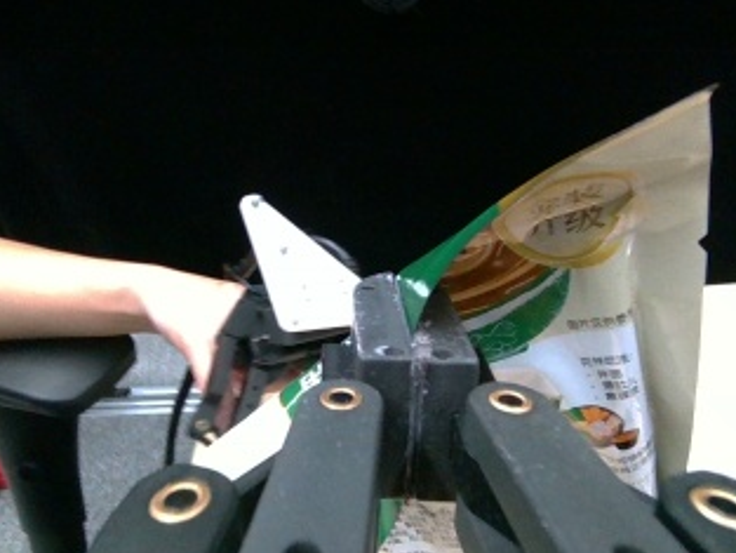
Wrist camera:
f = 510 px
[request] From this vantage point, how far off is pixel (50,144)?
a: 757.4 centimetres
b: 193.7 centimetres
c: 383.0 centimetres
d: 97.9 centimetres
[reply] d
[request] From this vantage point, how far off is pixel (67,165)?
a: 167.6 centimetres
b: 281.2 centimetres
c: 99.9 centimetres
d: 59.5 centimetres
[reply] c
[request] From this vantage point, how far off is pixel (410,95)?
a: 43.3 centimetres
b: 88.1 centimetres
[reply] b
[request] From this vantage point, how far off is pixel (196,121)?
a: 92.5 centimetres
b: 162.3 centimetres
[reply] a
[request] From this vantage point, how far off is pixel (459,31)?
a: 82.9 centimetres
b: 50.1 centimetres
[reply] a
